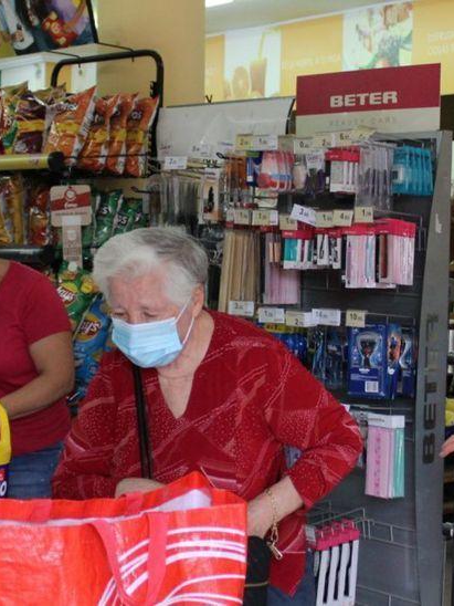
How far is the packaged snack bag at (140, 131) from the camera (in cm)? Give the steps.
Edges: (146, 96), (134, 176)
Actual size ≈ 35.0 cm
Size in the image = √((146 - 134)² + (176 - 96)²) = 81 px
Focal length ≈ 1220 px
Distance = focal length · actual size / size in the image = 1220 · 35.0 / 81 = 527.2 cm
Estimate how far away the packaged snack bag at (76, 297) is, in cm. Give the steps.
Edges: (57, 275), (79, 326)
Actual size ≈ 22.3 cm
Size in the image = √((79 - 57)² + (326 - 275)²) = 56 px
Distance = focal length · actual size / size in the image = 1220 · 22.3 / 56 = 485.8 cm
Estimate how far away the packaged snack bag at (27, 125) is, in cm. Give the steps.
Edges: (31, 90), (21, 153)
Actual size ≈ 28.8 cm
Size in the image = √((31 - 21)² + (153 - 90)²) = 64 px
Distance = focal length · actual size / size in the image = 1220 · 28.8 / 64 = 549.0 cm
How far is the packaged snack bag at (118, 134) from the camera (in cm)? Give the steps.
Edges: (127, 94), (112, 174)
Actual size ≈ 35.0 cm
Size in the image = √((127 - 112)² + (174 - 94)²) = 81 px
Distance = focal length · actual size / size in the image = 1220 · 35.0 / 81 = 527.2 cm
